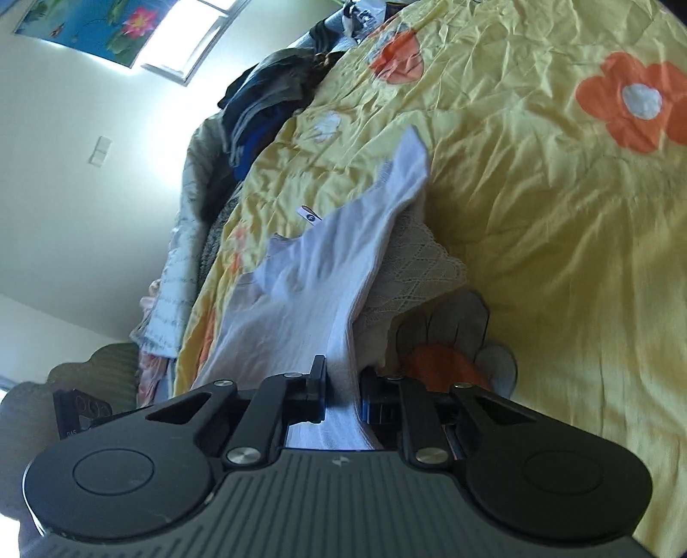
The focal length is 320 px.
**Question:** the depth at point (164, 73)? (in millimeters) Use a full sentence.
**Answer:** The camera is separated from point (164, 73) by 1355 mm.

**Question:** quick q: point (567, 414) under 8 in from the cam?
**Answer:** Yes.

